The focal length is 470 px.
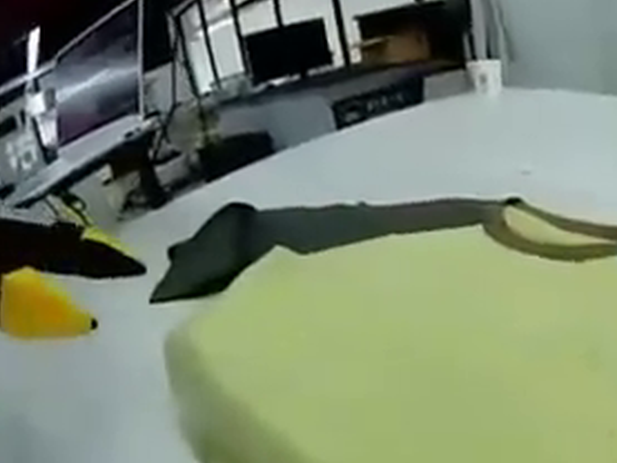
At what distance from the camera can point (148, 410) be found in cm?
26.9

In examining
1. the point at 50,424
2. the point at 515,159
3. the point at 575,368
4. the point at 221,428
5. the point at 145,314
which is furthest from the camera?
the point at 515,159

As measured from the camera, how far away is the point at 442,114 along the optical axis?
2.955 ft

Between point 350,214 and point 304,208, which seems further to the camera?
point 304,208

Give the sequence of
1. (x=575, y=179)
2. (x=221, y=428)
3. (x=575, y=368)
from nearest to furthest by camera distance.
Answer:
(x=575, y=368), (x=221, y=428), (x=575, y=179)

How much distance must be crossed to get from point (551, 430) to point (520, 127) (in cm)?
64.0

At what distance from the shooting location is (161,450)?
233 millimetres

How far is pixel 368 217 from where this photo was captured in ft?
1.413

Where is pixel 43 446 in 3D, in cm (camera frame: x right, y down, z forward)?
(-19.4, 13.0, 26.7)

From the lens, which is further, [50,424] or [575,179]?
[575,179]

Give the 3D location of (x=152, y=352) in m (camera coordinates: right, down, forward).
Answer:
(-0.119, 0.083, 0.331)

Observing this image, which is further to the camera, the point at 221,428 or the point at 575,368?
the point at 221,428

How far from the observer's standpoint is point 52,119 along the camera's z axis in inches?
32.96

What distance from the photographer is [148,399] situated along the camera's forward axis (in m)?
0.280

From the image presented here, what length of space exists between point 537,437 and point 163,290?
35.0 centimetres

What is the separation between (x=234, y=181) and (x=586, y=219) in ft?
1.754

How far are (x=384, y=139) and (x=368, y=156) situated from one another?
10.6cm

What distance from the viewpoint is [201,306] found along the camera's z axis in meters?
0.377

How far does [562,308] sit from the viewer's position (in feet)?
0.740

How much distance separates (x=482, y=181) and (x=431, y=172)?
0.244 feet

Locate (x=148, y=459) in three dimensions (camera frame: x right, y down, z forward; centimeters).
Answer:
(-9.5, 11.7, 22.8)

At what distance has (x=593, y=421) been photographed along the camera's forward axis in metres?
0.155

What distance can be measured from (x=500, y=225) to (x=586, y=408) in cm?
18.9
